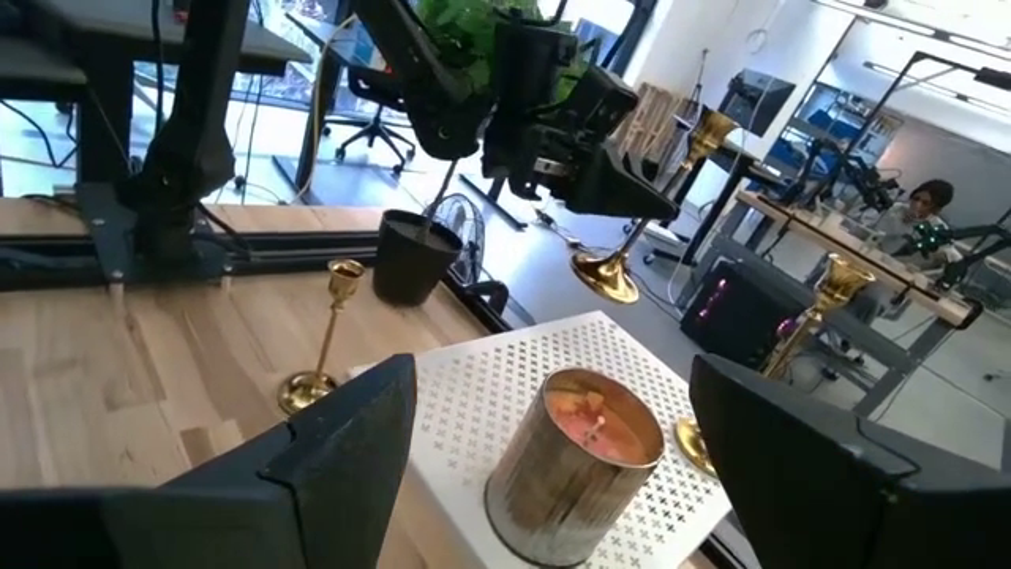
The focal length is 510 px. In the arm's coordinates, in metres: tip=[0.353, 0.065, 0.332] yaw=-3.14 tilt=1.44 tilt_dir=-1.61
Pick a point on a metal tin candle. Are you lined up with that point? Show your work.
Metal tin candle: at (580, 459)
Where the gripper would land, going straight down: below the image
Offset right in the image ≈ 0.062 m
Offset up in the image ≈ 0.097 m
Image right, in the arm's axes = (cos(yaw), sin(yaw)) = (cos(-3.14), sin(-3.14)) = (-1.000, -0.002)
Image up, in the arm's axes = (-sin(yaw), cos(yaw)) = (0.002, -1.000)
Move = offset right × image right + offset up × image up = 0.062 × (-1.000, -0.002) + 0.097 × (0.002, -1.000) = (-0.062, -0.097) m
Target = tip + move = (0.353, 0.065) + (-0.062, -0.097) = (0.291, -0.032) m
Length of the move = √((-0.062)² + (-0.097)²) = 0.115 m
Lined up (within 0.02 m)? 0.115 ≥ 0.02, so no
